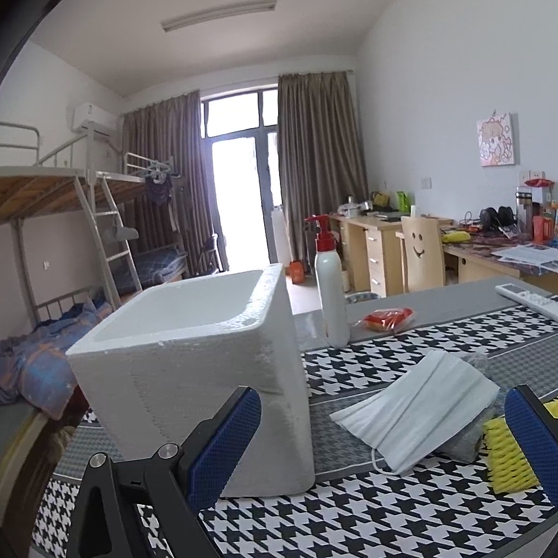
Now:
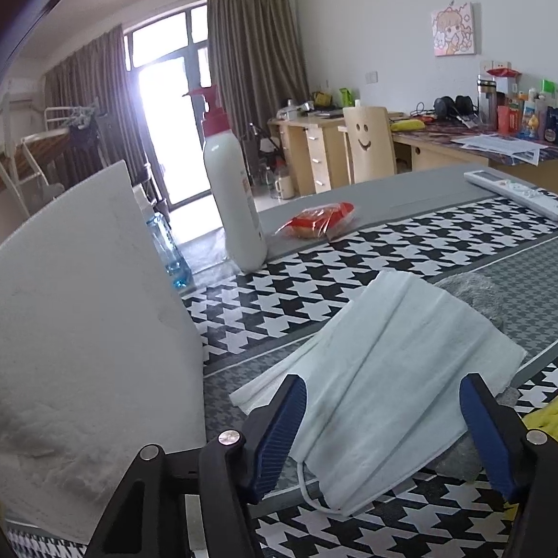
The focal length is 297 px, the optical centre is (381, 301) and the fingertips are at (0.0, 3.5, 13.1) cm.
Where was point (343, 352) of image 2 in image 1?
[408, 389]
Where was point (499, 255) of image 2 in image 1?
[510, 348]
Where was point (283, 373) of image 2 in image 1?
[366, 406]
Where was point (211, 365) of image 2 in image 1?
[314, 399]
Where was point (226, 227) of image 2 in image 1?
[323, 316]
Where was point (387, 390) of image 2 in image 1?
[429, 404]
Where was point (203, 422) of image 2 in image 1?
[310, 429]
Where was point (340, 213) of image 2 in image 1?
[403, 315]
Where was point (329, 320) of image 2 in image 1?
[394, 381]
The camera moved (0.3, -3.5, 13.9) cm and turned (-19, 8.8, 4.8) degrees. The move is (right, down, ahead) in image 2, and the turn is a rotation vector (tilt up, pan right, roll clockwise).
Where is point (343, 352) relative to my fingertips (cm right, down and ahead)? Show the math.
In image 1: (408, 389)
Lens distortion: too large to triangulate
Depth ~ 14.0 cm
Right of the camera = (x - centre x) * depth / focal length = (343 - 381) * 14.0 / 297 = -1.8 cm
Down from the camera = (y - centre y) * depth / focal length = (352 - 301) * 14.0 / 297 = 2.4 cm
Offset = (right, down, depth) - fingertips = (-1.8, 2.4, 14.0) - (0.0, 3.5, 13.1) = (-1.8, -1.1, 0.9) cm
Between the fingers? maybe
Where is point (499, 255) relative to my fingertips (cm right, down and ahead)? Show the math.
In image 1: (510, 348)
Lens distortion: too large to triangulate
Depth ~ 27.4 cm
Right of the camera ~ 11.7 cm
Down from the camera ~ -4.6 cm
Offset = (right, down, depth) - fingertips = (11.7, -4.6, 27.4) - (0.0, 3.5, 13.1) = (11.7, -8.1, 14.3) cm
Between the fingers? no
